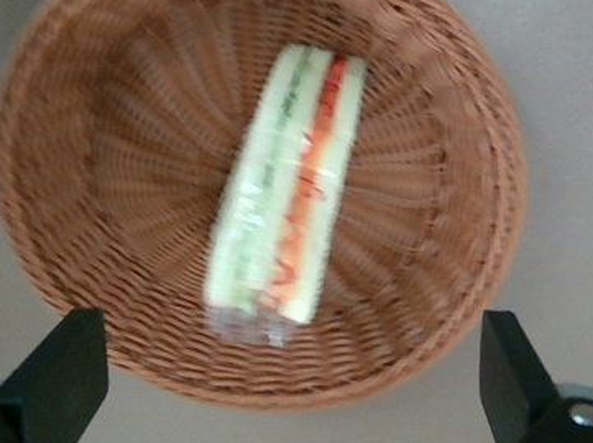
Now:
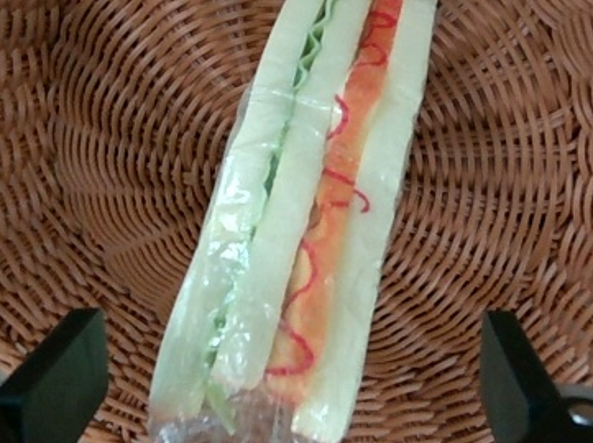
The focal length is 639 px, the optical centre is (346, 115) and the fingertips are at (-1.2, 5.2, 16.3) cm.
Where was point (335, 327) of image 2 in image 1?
[307, 260]
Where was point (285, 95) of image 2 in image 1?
[274, 132]
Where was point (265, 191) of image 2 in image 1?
[265, 186]
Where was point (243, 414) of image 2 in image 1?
[256, 305]
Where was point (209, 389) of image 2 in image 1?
[239, 292]
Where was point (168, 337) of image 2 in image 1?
[218, 264]
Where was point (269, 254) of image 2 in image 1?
[270, 221]
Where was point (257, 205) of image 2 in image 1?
[261, 194]
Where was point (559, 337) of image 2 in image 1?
[430, 285]
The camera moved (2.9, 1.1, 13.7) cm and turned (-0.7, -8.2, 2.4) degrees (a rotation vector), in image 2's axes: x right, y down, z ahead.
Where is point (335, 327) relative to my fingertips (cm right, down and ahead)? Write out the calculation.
Match in image 1: (307, 260)
Lens distortion: small
Corrected for the turn = (307, 260) rotated by (0.7, 8.2, -2.4) degrees = (405, 252)
Disparity in y = 252 - 327 = -75 px
Pixels from centre = 252 - 115 = 137 px
Depth = (focal length * move down - pixels from centre * move ahead) / disparity = (639 * 1.1 - 137 * 13.7) / (-75) = (702.9 - 1876.9) / (-75) = -1174 / (-75) = 15.7 cm
Right of the camera = (x - centre x) * depth / focal length = (335 - 346) * 15.7 / 639 = -0.3 cm
Down from the camera = (y - centre y) * depth / focal length = (327 - 115) * 15.7 / 639 = 5.2 cm
Offset = (right, down, depth) - fingertips = (-0.3, 5.2, 15.7) - (-1.2, 5.2, 16.3) = (0.9, 0.0, -0.6) cm
Is that point where the fingertips would close? yes
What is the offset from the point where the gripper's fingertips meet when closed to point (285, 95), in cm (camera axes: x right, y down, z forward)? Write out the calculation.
Match in image 1: (274, 132)
Lens distortion: small
Corrected for the turn = (274, 132) rotated by (0.7, 8.2, -2.4) degrees = (366, 125)
Disparity in x = 366 - 285 = 81 px
Pixels from centre = 366 - 346 = 20 px
Depth = (focal length * move right - pixels from centre * move ahead) / disparity = (639 * 2.9 - 20 * 13.7) / 81 = (1853.1 - 274) / 81 = 1579.1 / 81 = 19.5 cm
Right of the camera = (x - centre x) * depth / focal length = (285 - 346) * 19.5 / 639 = -1.9 cm
Down from the camera = (y - centre y) * depth / focal length = (95 - 115) * 19.5 / 639 = -0.6 cm
Offset = (right, down, depth) - fingertips = (-1.9, -0.6, 19.5) - (-1.2, 5.2, 16.3) = (-0.7, -5.8, 3.2) cm
Is that point where the fingertips would close? no
